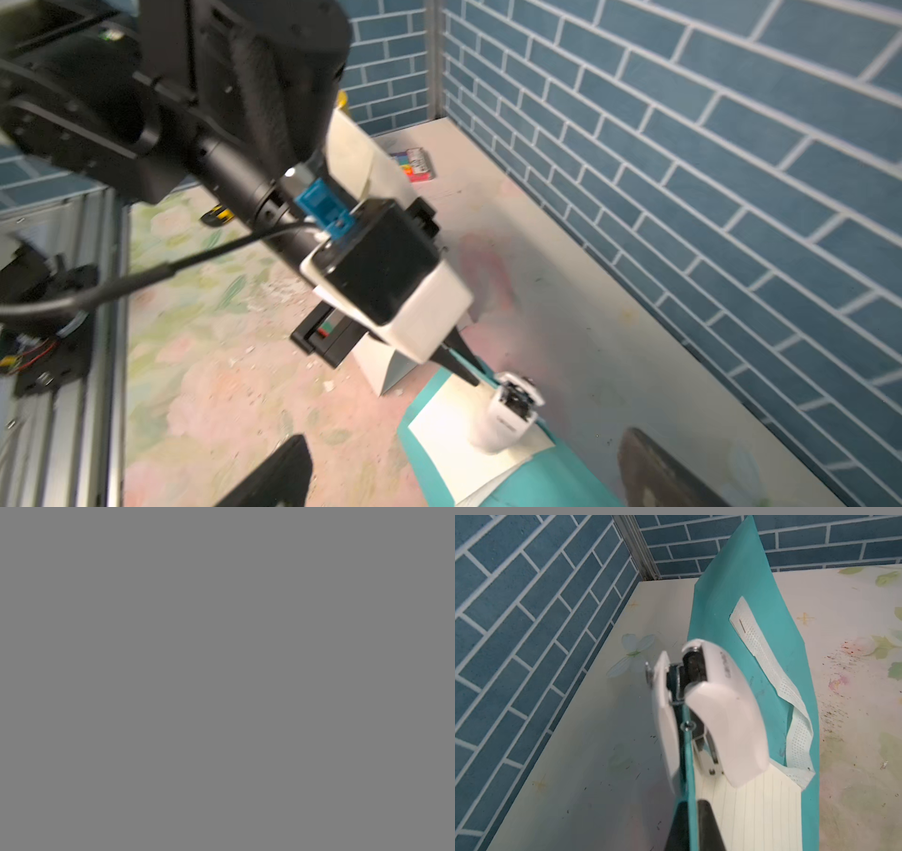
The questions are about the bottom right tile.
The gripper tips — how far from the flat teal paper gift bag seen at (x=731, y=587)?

Distance is 13.4 centimeters.

